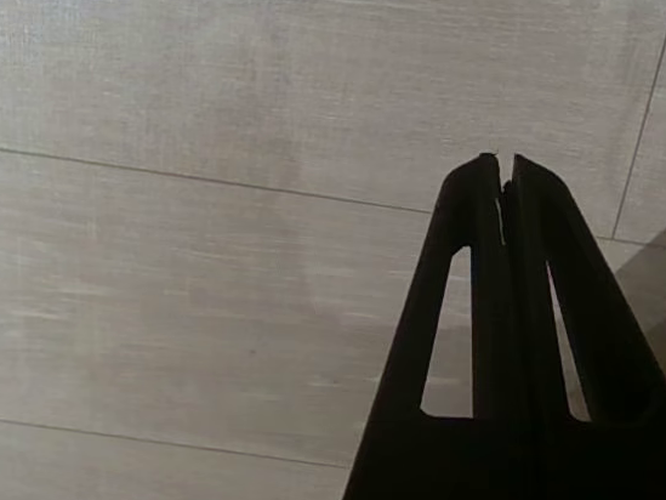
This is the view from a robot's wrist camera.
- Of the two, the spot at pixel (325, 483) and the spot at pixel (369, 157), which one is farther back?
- It would be the spot at pixel (325, 483).
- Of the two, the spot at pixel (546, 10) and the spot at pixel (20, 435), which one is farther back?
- It would be the spot at pixel (20, 435).
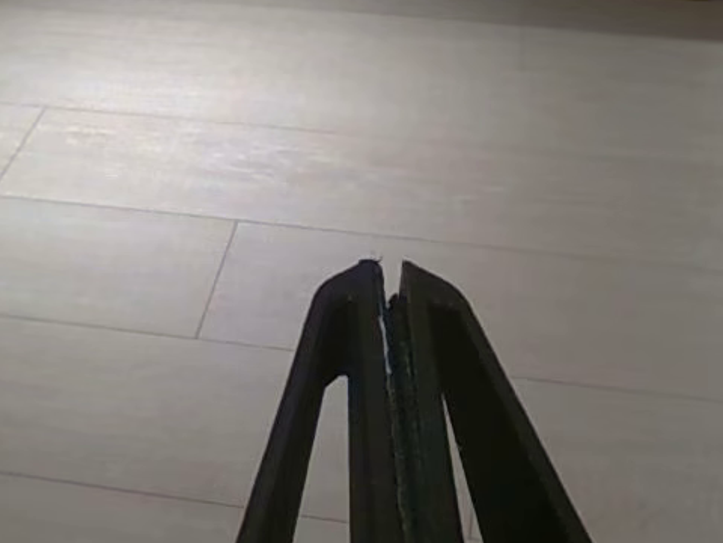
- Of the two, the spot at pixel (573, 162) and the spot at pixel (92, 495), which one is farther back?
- It would be the spot at pixel (573, 162).
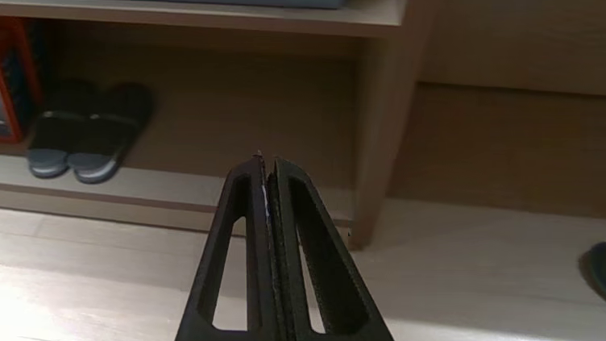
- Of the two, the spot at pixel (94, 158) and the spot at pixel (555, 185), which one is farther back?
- It would be the spot at pixel (555, 185).
